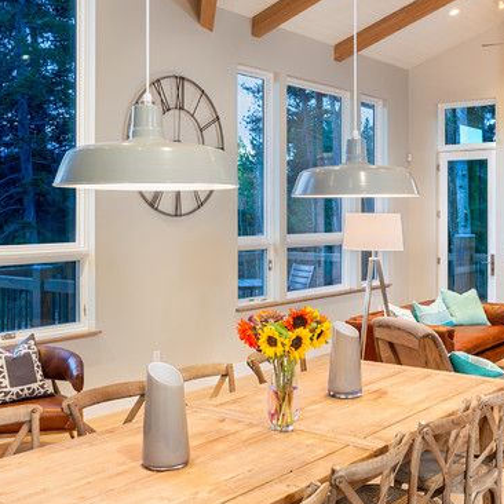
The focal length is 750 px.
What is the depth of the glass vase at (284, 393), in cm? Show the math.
Opposite edges: (285, 357), (282, 431)
Physical span ≈ 26.8 cm
Span in the image = √((285 - 282)² + (431 - 357)²) = 74 px
Depth = focal length × physical span / span in the image = 750 × 26.8 / 74 = 271.6 cm
